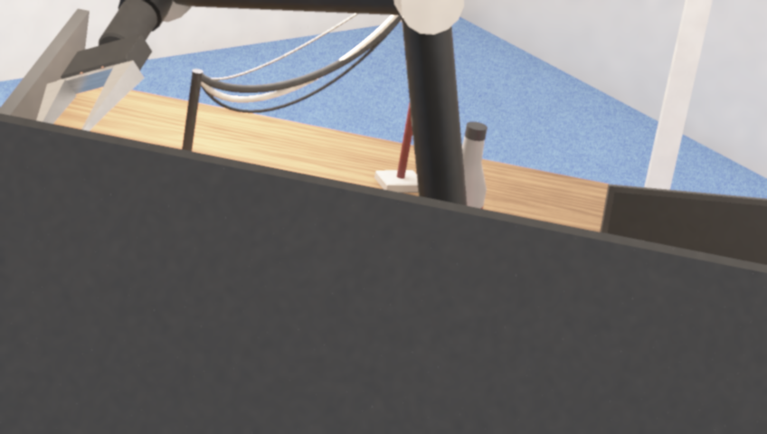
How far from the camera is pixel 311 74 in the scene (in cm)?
363.4

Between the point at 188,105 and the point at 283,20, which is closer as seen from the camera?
the point at 188,105

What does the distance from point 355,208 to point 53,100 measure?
0.606 m

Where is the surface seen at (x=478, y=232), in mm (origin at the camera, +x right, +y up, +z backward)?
(98, -16, -2537)

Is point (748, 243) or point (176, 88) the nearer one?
point (748, 243)

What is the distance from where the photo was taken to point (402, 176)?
3.765 meters

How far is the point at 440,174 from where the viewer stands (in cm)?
303.9

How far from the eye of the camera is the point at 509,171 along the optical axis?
3901mm

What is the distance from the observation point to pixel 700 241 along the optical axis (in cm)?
340.3

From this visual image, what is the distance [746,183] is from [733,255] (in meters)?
2.340

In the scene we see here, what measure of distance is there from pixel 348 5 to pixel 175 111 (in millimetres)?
967

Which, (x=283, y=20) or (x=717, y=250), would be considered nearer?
(x=717, y=250)

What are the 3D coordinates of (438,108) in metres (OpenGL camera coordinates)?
(0.067, 0.133, -2.997)

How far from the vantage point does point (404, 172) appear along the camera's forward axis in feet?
12.347

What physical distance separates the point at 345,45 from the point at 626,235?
2827 millimetres

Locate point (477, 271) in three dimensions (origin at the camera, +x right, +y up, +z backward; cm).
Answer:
(9.8, -5.7, -255.4)

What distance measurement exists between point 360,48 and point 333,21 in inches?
101.20

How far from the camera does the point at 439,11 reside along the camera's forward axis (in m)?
2.927

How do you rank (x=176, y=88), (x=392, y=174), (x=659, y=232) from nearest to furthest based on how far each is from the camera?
(x=659, y=232), (x=392, y=174), (x=176, y=88)

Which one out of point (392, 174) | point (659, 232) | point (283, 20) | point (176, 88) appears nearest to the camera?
point (659, 232)

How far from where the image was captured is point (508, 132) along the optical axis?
5780mm

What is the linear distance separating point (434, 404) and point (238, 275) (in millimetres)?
252

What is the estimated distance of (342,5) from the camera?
2995mm
